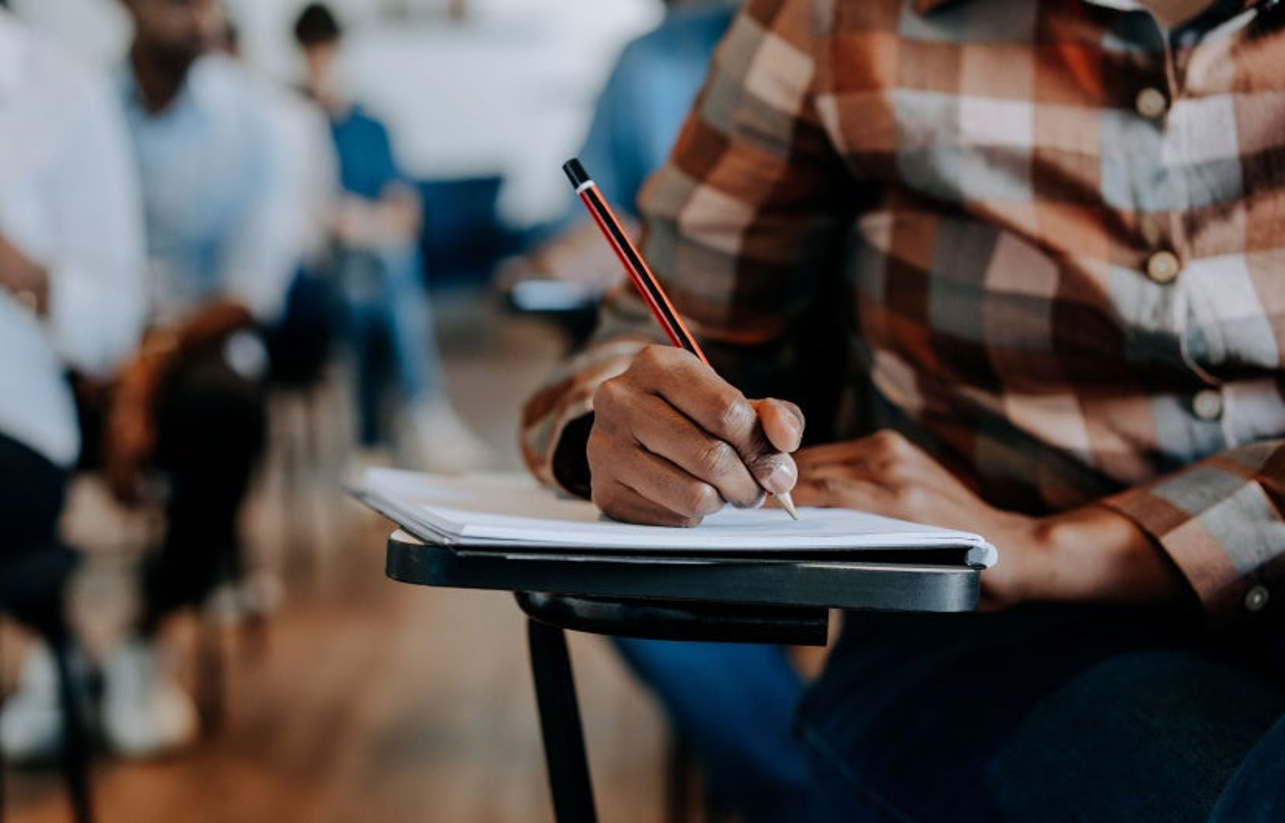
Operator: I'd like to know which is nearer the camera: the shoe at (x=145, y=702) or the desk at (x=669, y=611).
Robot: the desk
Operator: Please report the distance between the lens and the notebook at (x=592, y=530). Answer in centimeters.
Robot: 83.2 centimeters
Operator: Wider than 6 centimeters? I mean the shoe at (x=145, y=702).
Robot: yes
